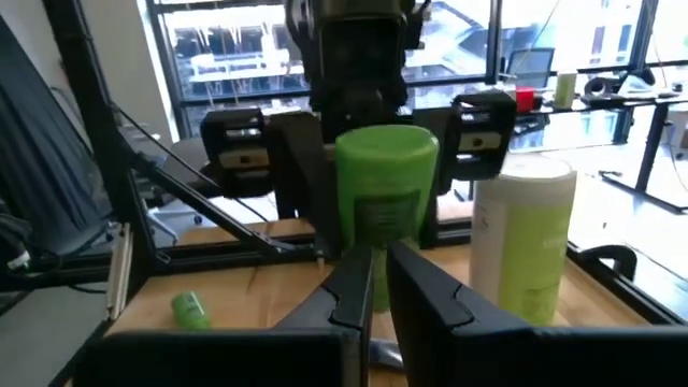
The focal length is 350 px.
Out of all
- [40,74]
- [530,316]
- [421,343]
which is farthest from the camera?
[40,74]

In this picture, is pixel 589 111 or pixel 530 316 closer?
pixel 530 316

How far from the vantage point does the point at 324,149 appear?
6.99 inches

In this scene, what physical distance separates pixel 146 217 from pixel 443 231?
53.1 centimetres

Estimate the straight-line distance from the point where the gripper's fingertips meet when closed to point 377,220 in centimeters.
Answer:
2.1

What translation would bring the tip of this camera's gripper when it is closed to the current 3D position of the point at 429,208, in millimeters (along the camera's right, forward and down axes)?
(23, 38, -12)

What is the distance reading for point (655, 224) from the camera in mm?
2252

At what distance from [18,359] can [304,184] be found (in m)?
2.117

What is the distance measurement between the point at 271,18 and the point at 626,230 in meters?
3.124

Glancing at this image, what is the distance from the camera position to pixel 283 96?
127.50 inches

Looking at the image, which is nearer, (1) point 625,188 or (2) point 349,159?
(2) point 349,159

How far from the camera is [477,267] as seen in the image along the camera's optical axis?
0.424m

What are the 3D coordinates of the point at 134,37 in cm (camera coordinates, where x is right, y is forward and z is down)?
(-173.6, 275.5, -124.9)

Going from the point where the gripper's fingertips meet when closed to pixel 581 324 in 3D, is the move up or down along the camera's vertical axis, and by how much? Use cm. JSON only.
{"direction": "down", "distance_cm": 15.0}

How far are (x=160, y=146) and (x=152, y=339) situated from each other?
0.652 metres

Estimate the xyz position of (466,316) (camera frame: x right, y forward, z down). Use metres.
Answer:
(0.020, 0.061, 0.022)

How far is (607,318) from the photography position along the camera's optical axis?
0.446m

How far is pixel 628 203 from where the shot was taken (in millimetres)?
2544

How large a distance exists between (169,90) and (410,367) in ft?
11.770

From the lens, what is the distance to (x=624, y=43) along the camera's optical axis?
3.370 meters

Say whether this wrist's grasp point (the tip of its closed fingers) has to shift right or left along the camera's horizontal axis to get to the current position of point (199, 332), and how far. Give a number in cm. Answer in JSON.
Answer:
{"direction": "left", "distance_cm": 2.6}

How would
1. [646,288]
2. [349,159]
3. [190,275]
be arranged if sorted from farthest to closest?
1. [190,275]
2. [646,288]
3. [349,159]

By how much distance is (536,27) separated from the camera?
3322 millimetres

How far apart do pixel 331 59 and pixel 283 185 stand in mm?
76

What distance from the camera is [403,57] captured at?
0.205m

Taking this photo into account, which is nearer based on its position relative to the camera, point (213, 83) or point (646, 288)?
point (646, 288)

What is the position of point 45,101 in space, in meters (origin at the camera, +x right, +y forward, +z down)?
(-2.100, 2.357, -0.626)
